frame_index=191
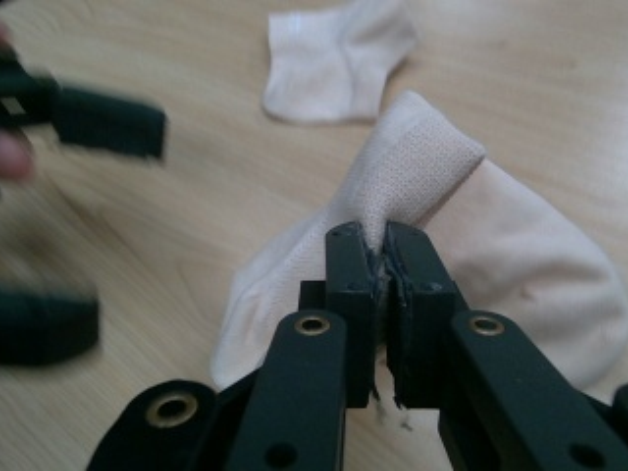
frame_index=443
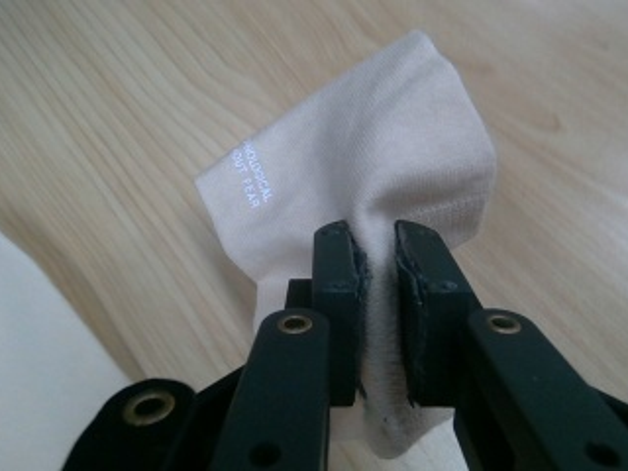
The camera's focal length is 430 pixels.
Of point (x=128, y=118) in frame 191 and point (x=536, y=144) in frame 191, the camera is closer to point (x=128, y=118) in frame 191.
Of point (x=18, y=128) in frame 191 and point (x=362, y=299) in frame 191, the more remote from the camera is point (x=18, y=128) in frame 191.
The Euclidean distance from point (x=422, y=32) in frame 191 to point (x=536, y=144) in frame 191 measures 12 cm.
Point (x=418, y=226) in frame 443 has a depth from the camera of 9 cm.
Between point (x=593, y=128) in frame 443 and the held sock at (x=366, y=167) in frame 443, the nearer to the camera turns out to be the held sock at (x=366, y=167) in frame 443.
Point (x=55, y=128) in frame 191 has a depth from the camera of 17 cm.
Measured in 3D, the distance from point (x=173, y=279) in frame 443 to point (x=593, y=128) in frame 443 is 19 cm.
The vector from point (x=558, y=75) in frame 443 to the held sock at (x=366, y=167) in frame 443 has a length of 17 cm.
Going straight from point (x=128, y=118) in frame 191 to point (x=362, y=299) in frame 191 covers 14 cm.
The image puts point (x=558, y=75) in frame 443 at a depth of 20 cm.
